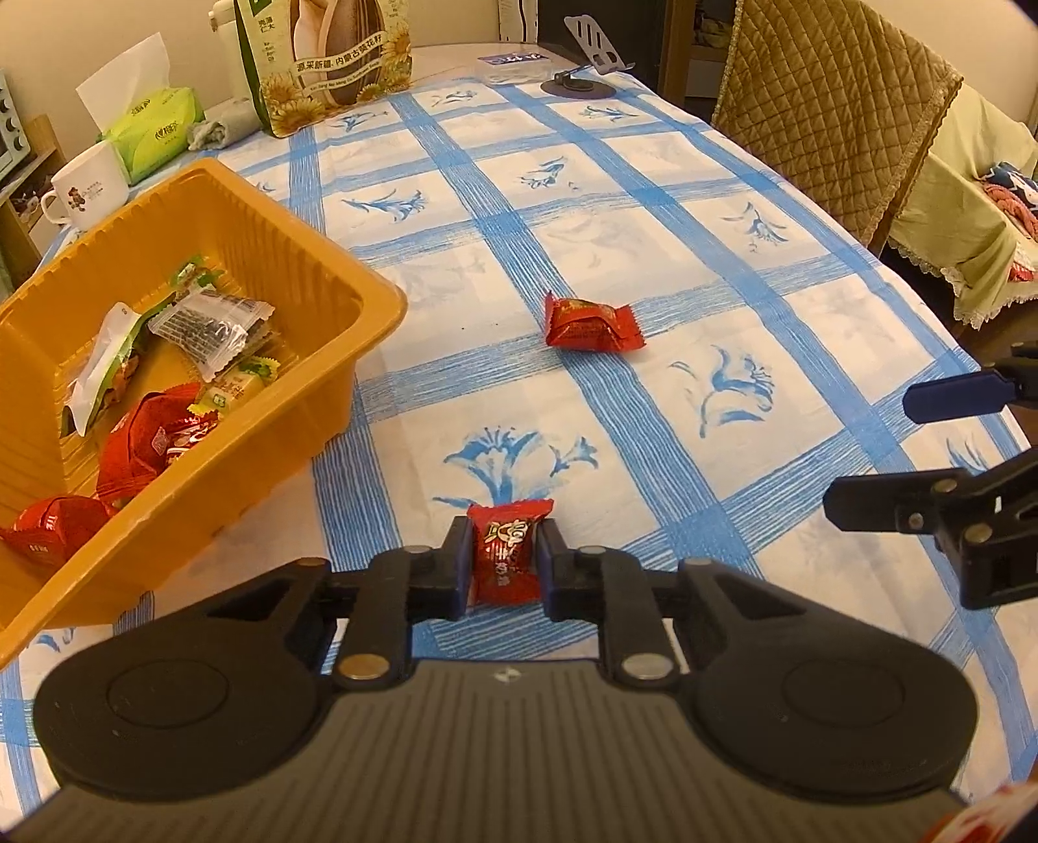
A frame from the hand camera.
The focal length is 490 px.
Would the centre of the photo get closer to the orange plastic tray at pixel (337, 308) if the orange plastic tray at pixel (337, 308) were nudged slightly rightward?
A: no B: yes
B

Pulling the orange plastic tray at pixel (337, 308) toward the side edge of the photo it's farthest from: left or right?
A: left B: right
B

